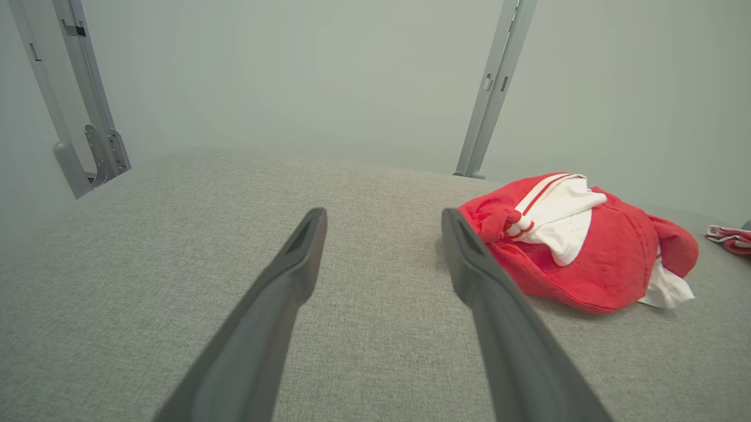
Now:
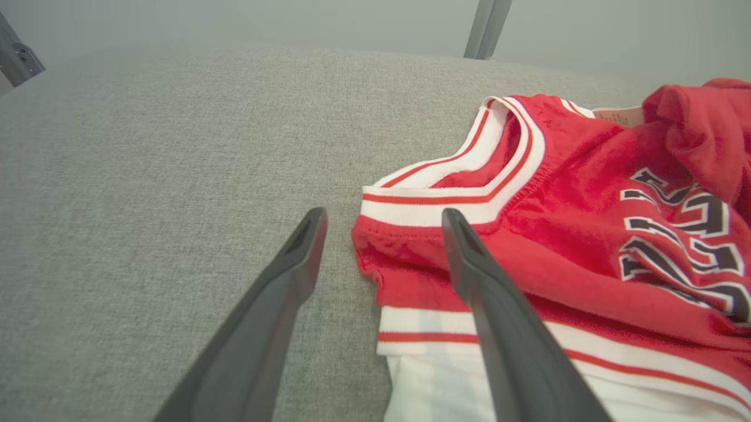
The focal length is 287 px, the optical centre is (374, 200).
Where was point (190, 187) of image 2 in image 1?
[265, 242]
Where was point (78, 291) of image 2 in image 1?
[199, 292]
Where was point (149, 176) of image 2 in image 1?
[241, 234]
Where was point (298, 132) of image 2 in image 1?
[331, 216]
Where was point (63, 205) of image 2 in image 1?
[187, 245]
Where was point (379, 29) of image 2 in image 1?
[390, 146]
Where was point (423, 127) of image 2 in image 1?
[411, 219]
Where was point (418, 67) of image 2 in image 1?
[413, 180]
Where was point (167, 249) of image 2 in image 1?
[252, 275]
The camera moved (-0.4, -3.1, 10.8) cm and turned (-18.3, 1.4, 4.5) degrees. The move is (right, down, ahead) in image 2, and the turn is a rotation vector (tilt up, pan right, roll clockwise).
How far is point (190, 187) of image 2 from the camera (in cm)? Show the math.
In image 1: (265, 242)
Lens distortion: small
Corrected for the turn = (265, 242) rotated by (18.3, -1.4, -4.5) degrees = (257, 158)
Parallax in x = 257 - 190 = 67 px
Pixels from centre = 257 - 374 = -117 px
Depth = (focal length * move right - pixels from centre * move ahead) / parallax = (287 * (-0.4) - (-117) * 10.8) / 67 = (-114.8 - (-1263.6)) / 67 = 1148.8 / 67 = 17.1 cm
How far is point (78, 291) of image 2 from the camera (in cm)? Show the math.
In image 1: (199, 292)
Lens distortion: too large to triangulate
Depth: about 12.5 cm
